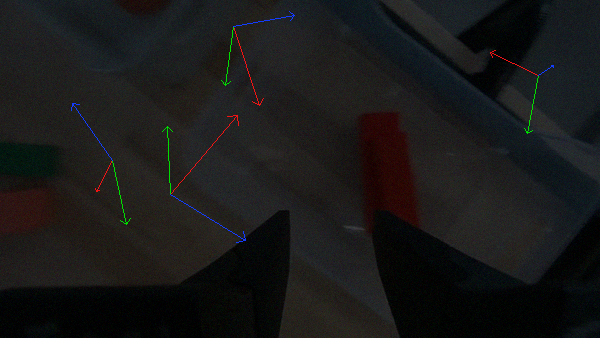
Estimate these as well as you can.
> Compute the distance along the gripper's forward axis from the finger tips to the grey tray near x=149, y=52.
approx. 2.8 in
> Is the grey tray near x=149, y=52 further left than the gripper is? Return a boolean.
true
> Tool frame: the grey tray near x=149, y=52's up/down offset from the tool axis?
up 2.3 in
